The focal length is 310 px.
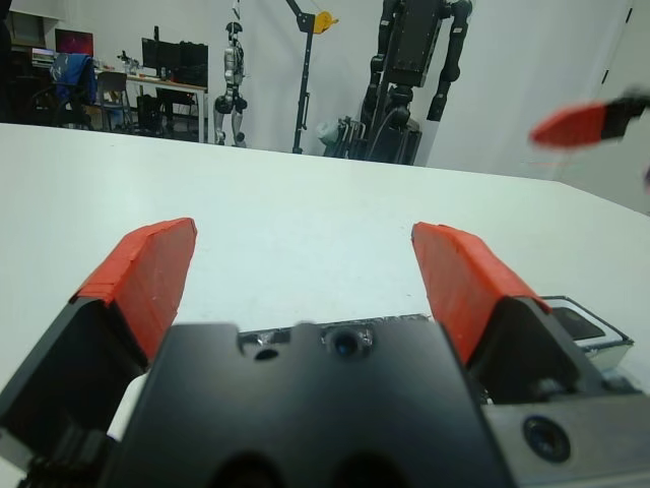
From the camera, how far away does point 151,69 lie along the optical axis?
2.691m
